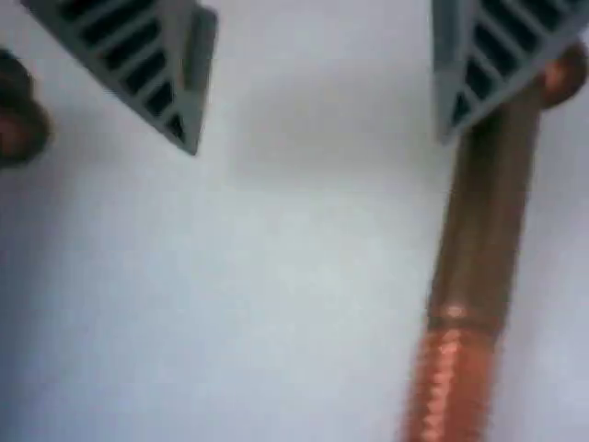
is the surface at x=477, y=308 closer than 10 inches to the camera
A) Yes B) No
A
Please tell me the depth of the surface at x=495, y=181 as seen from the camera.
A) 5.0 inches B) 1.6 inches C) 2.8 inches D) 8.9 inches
A
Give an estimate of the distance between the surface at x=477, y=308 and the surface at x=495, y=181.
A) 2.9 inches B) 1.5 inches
B
